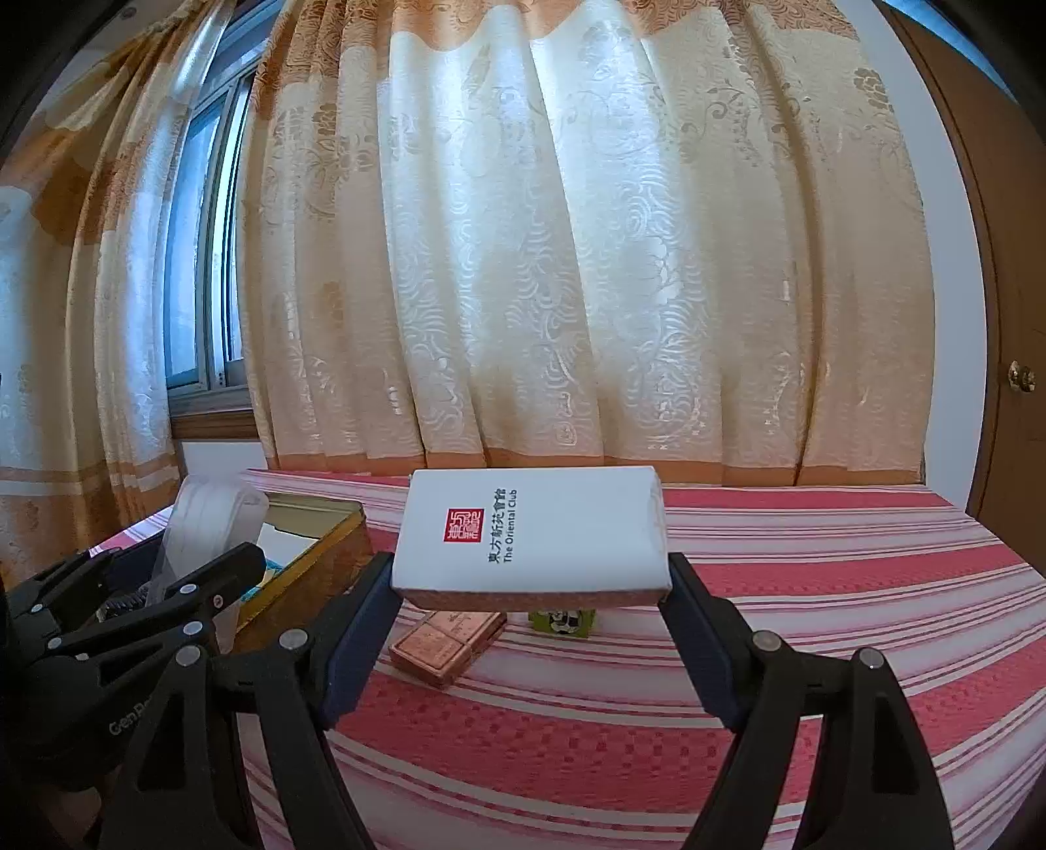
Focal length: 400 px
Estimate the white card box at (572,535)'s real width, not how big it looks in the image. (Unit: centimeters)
4.2 centimeters
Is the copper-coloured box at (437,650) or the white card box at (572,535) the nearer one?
the white card box
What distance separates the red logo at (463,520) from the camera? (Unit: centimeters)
11.3 centimeters
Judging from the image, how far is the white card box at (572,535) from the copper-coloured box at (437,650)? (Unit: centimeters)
15.7 centimeters
